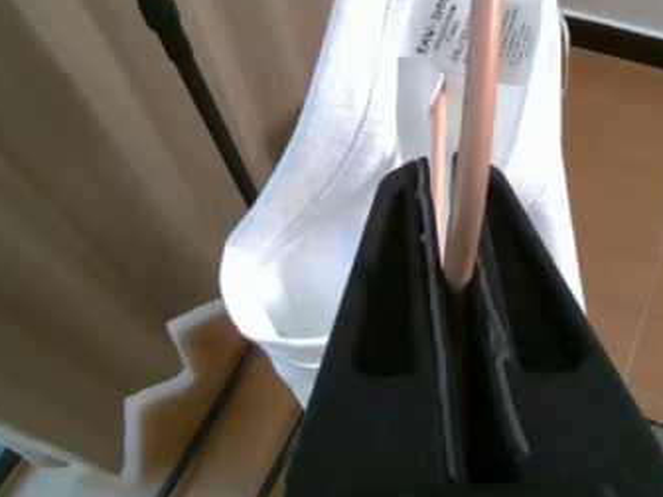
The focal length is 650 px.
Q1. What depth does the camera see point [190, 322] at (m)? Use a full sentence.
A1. Point [190, 322] sits 1.322 metres from the camera.

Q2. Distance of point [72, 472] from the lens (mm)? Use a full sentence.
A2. The distance between the lens and point [72, 472] is 1256 millimetres.

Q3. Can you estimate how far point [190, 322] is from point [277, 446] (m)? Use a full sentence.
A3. distance from point [277, 446] to point [190, 322] is roughly 0.306 metres

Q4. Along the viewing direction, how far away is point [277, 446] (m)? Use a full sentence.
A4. The camera is separated from point [277, 446] by 1.193 metres.

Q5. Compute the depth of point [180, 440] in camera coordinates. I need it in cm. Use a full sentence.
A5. In this image, the depth of point [180, 440] is roughly 123.7 centimetres.

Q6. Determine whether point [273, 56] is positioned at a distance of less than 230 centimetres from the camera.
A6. yes

